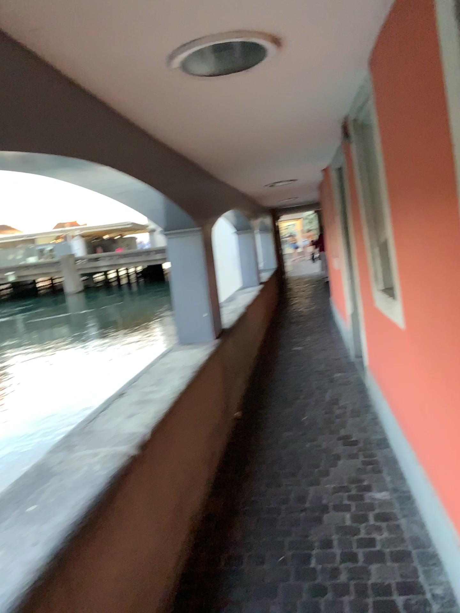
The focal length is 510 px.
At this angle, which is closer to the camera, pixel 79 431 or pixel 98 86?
pixel 98 86

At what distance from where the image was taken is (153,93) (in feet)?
6.59

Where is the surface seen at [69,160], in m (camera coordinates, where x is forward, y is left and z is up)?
(1.83, 0.57, 0.50)

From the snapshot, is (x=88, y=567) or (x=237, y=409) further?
(x=237, y=409)

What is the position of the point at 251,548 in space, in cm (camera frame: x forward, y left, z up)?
(232, -10, -113)

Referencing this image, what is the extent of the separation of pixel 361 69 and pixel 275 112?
1.86 feet

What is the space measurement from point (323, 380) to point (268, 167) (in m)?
1.95

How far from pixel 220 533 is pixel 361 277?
166cm

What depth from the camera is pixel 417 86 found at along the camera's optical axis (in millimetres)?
1376

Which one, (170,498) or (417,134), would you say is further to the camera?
(170,498)

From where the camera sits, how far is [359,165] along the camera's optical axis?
2.41 m

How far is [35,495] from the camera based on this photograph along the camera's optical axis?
1677 millimetres

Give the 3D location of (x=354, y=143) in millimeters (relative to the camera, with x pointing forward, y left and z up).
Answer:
(2574, -633, 786)

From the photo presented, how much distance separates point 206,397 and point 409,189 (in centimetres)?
215

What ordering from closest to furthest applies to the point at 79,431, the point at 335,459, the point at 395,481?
the point at 79,431, the point at 395,481, the point at 335,459

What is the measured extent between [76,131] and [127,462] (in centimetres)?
125

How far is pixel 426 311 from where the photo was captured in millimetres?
1707

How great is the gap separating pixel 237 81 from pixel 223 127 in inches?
27.6

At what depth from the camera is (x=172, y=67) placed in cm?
177

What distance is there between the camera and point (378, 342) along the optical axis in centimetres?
281

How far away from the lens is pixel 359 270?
10.4 ft

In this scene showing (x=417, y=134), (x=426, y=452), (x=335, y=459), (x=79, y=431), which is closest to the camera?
(x=417, y=134)

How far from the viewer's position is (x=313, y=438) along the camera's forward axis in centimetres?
342
